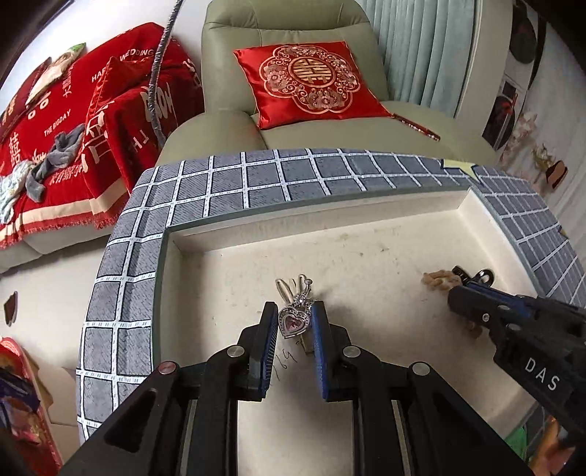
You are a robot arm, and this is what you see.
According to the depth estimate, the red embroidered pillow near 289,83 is 513mm from the camera.
